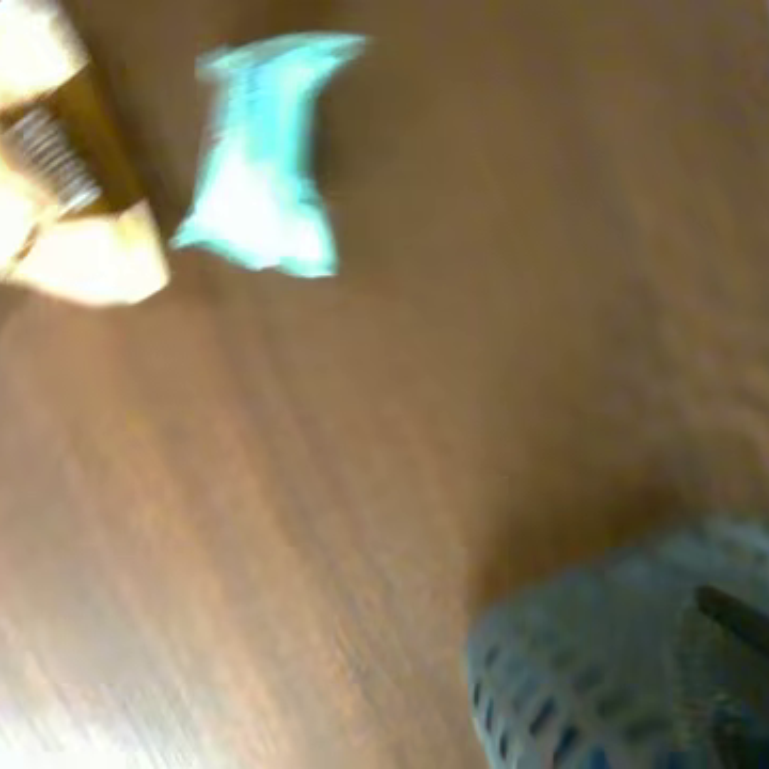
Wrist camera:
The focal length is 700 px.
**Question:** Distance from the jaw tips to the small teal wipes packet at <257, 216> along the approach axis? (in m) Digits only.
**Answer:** 0.276

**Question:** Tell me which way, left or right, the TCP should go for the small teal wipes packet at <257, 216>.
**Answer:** left

